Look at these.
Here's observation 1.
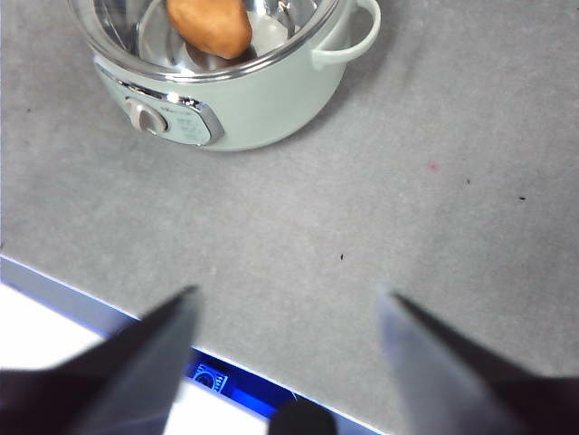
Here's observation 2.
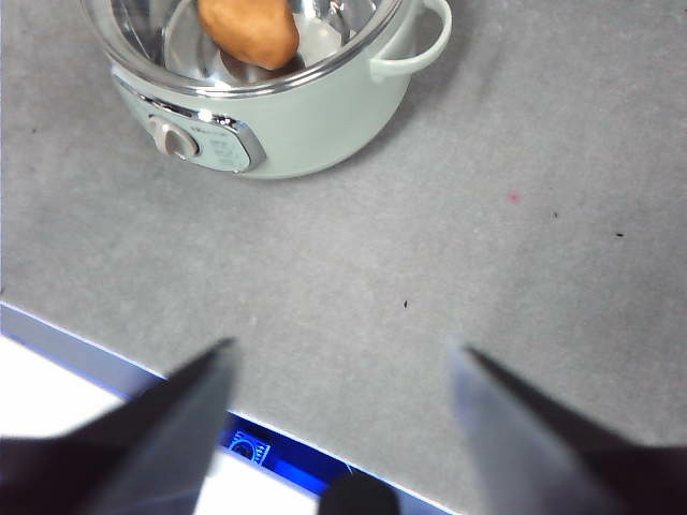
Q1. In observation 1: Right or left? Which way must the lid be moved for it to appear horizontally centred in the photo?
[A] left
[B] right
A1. B

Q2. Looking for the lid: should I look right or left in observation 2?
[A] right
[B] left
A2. B

